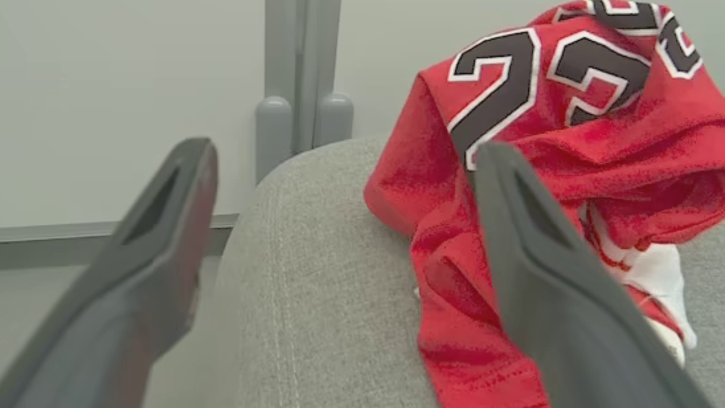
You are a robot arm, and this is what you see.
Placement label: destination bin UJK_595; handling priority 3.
Prompt: From the camera's point of view, which is nearer: the point at column 82, row 323 or the jersey at column 626, row 134?
Response: The point at column 82, row 323 is closer to the camera.

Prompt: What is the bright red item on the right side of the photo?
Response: It is a crumpled sports jersey.

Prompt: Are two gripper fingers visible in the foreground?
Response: Yes, two are visible.

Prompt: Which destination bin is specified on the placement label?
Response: The specified destination bin is UJK_595.

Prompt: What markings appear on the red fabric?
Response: Black numerals with white outlines

